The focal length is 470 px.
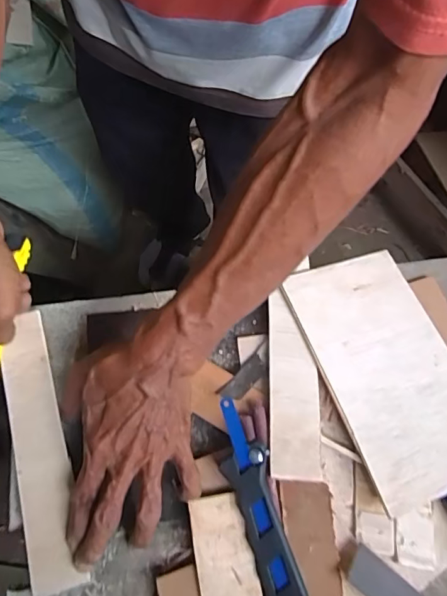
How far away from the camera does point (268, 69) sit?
16.61 inches

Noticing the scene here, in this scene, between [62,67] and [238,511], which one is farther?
[62,67]

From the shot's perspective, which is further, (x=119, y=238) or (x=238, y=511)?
(x=119, y=238)

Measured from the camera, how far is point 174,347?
1.064 ft

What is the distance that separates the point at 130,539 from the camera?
381 mm

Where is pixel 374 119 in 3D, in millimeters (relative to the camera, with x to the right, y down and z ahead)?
(78, -92, 234)

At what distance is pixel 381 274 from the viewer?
1.555ft

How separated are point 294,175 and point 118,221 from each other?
87.7cm

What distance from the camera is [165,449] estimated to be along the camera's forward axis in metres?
0.364

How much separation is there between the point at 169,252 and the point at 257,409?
67.7cm

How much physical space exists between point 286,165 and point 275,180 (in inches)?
0.42

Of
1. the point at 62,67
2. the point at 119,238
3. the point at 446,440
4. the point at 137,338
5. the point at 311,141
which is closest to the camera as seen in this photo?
the point at 311,141

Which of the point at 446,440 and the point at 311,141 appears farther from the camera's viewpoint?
the point at 446,440

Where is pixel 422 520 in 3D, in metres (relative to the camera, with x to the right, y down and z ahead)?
(0.160, 0.177, 0.394)

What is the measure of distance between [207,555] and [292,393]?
5.53 inches

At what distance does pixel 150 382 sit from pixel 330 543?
189 millimetres

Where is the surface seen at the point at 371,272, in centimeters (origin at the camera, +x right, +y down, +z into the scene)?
(15.0, -2.7, 47.5)

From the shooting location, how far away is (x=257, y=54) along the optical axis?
1.336 feet

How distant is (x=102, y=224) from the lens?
1.059 meters

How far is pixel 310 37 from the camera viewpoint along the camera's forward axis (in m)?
0.391

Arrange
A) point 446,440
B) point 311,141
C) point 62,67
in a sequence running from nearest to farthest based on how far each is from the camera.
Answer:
point 311,141, point 446,440, point 62,67

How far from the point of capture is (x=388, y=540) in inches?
15.25

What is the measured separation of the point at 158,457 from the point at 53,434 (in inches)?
3.70
